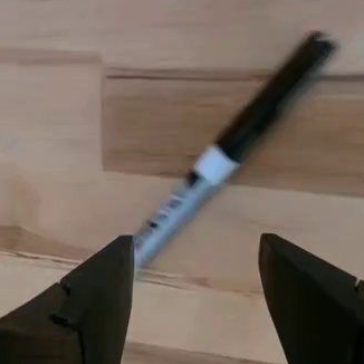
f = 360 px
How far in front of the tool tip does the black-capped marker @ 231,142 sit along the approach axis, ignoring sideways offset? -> 1.3 in
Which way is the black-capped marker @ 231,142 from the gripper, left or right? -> right
